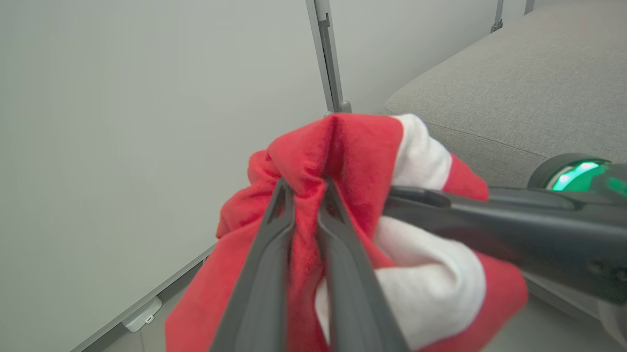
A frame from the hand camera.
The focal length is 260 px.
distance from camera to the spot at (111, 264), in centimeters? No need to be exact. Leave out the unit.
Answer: 56
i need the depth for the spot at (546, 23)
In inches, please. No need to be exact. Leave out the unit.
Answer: 25
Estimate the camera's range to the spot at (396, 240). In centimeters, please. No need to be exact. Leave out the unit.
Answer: 8
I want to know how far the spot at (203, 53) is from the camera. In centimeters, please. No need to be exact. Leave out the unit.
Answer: 52
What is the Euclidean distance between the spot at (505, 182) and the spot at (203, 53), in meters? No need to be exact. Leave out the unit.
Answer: 0.59
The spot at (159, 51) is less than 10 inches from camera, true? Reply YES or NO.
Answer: NO
